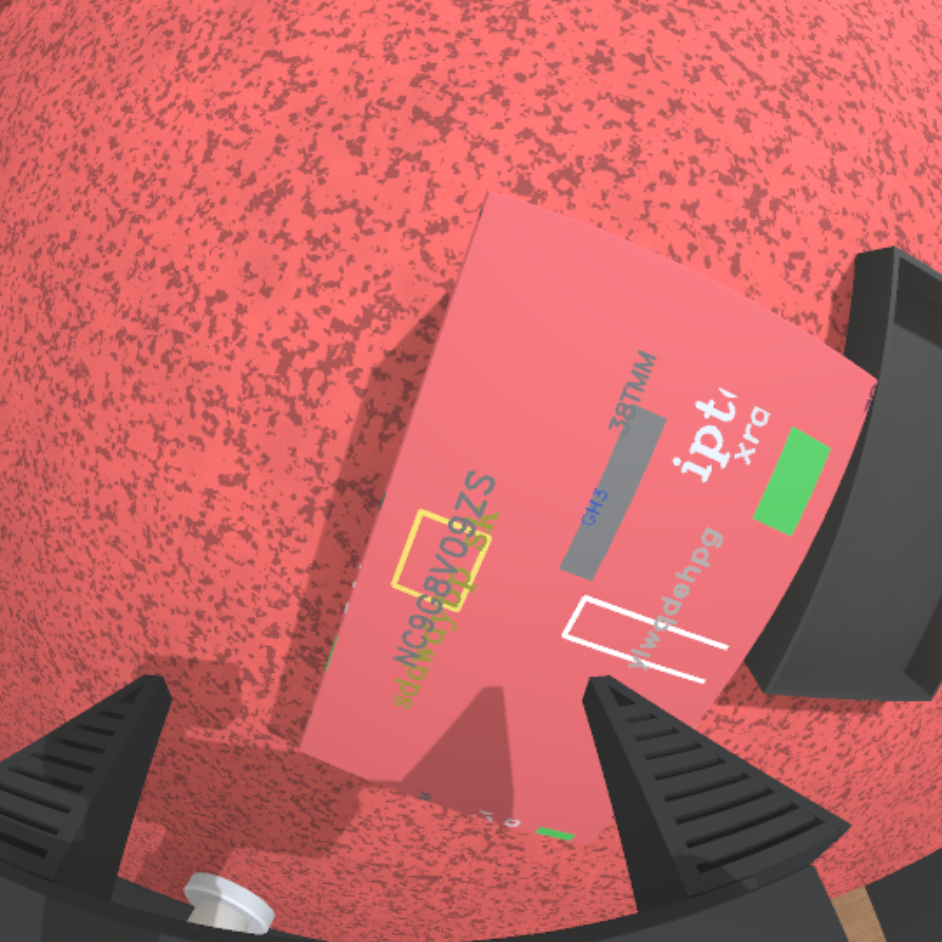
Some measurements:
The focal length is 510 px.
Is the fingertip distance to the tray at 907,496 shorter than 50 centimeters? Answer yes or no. yes
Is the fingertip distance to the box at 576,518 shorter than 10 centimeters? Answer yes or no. yes
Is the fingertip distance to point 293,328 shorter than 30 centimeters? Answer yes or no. yes
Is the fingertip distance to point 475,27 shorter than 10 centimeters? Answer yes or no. no
